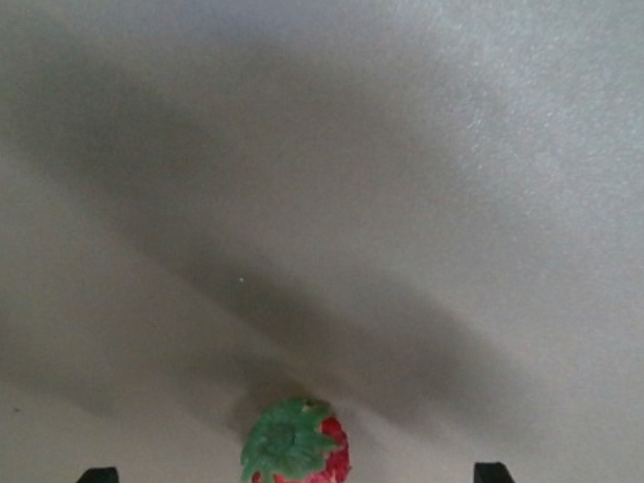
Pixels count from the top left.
the point at (432, 36) distance to camera: 6.0 inches
the point at (432, 36) distance from the point at (350, 187): 1.7 inches
direct distance the point at (56, 133)–the point at (462, 480): 6.1 inches
